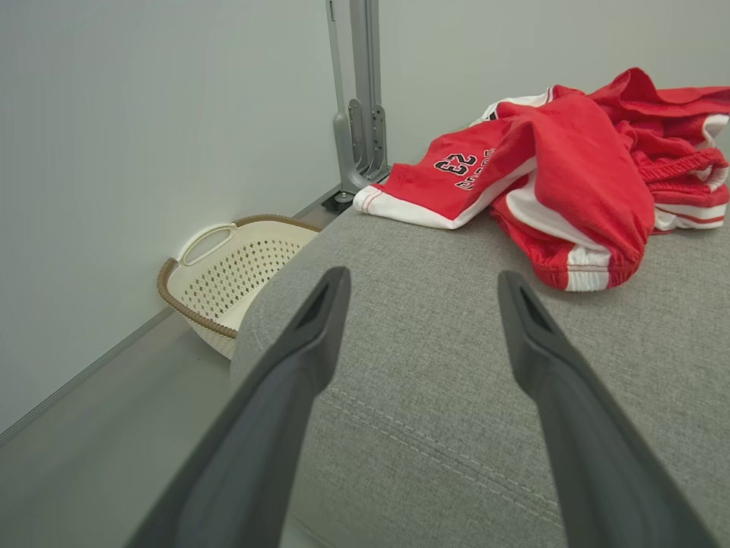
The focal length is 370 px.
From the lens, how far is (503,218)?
0.749ft

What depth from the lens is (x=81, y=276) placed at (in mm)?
495

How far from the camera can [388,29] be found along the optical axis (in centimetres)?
74.6

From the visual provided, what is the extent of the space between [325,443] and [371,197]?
183 millimetres

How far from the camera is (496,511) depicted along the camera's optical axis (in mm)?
159

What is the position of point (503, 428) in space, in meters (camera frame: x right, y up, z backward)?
(0.063, -0.070, -0.165)

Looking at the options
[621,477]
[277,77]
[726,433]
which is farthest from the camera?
[277,77]

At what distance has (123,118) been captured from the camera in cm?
47.2

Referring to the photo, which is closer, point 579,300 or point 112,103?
point 579,300

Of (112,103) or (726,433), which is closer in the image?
(726,433)

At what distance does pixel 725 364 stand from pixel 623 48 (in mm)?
600

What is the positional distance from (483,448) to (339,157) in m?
0.762

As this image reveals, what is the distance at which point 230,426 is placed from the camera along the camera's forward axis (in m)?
0.068

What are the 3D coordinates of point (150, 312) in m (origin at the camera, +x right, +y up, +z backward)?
(-0.314, -0.056, -0.587)

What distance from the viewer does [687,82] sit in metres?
0.507

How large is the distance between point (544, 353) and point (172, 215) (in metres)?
0.590

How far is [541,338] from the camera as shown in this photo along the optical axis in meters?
0.080

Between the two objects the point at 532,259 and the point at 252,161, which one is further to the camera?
the point at 252,161

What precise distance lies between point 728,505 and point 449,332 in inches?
5.30

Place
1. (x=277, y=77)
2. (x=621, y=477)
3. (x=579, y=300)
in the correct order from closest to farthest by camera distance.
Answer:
(x=621, y=477) → (x=579, y=300) → (x=277, y=77)

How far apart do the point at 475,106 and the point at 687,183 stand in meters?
0.577

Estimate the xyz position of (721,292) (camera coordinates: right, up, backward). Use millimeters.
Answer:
(210, -12, -191)

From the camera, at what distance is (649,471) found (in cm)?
5.4
